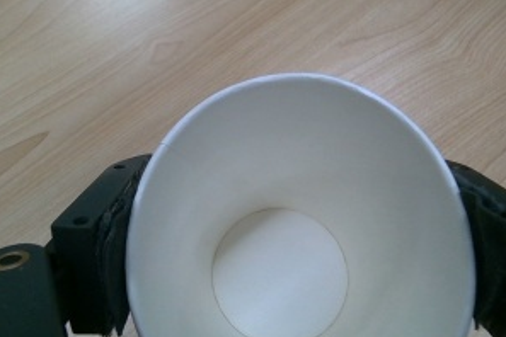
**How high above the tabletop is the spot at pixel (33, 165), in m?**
roughly 0.000 m

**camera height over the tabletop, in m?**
roughly 0.162 m

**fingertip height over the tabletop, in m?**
roughly 0.055 m

